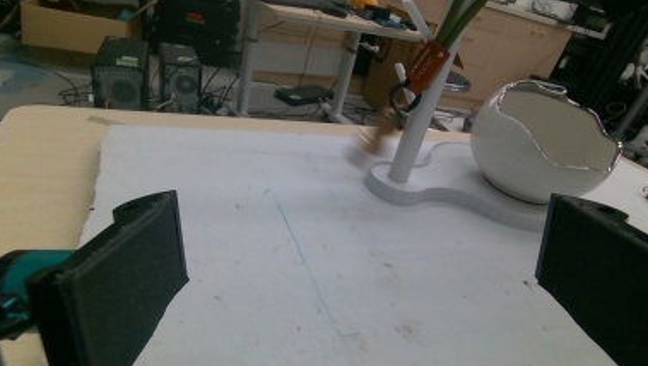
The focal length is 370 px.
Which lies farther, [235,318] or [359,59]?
[359,59]

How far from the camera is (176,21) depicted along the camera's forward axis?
8.004 feet

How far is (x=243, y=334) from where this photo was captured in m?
0.195

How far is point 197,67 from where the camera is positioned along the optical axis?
1.530m

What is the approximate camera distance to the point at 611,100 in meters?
3.165

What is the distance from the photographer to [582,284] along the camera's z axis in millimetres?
82

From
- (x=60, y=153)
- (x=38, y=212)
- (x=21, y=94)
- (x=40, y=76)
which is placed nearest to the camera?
(x=38, y=212)

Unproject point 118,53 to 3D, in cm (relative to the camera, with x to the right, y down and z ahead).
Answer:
(-77.3, -48.6, 139.3)

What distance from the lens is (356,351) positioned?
0.202m

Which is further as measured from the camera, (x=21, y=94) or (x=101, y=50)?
(x=21, y=94)

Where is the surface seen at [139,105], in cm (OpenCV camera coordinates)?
(-68.5, -28.8, 137.4)

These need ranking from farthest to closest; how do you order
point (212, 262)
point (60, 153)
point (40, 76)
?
1. point (40, 76)
2. point (60, 153)
3. point (212, 262)

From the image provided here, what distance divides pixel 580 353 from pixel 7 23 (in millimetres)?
3072

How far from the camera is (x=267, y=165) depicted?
353 millimetres

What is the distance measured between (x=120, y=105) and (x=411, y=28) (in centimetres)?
124.4

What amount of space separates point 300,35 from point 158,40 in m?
1.075

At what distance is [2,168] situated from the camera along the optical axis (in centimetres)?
29.3

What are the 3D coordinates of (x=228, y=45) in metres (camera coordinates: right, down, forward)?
(-0.668, -0.960, 2.592)

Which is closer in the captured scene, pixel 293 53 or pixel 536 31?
pixel 293 53

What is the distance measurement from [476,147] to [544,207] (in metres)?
0.092

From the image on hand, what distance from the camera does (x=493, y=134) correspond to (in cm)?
35.8

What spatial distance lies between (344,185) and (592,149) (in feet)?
0.856

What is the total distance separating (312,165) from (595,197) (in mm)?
377
